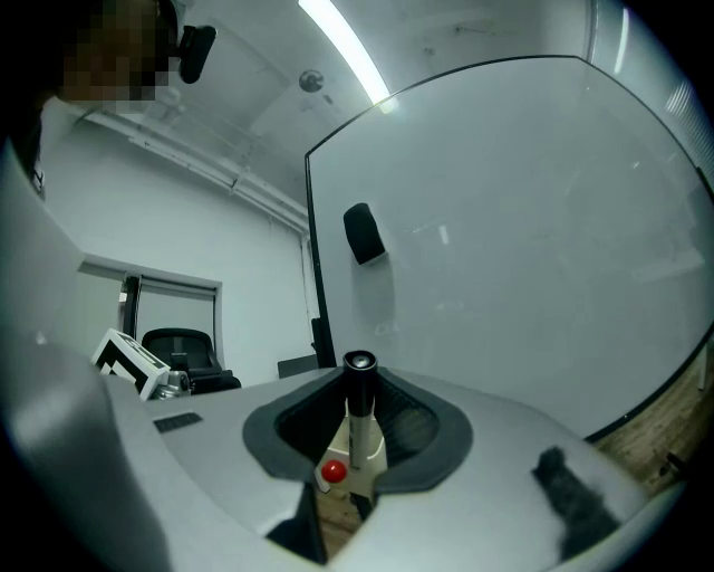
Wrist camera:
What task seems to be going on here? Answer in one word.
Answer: Writing
distance camera the whiteboard marker at pixel x=358, y=419
Answer: roughly 3.8 inches
what is distance between the spot at x=347, y=167 and the spot at x=212, y=258
Answer: roughly 66.2 inches
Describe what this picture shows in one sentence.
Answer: A fisheye view shows a grey gripper with dark pads holding a black-capped marker in front of a blank whiteboard with a black eraser on it, in a room with white walls and an office chair.
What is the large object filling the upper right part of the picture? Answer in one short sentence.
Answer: It is a whiteboard with a dark frame.
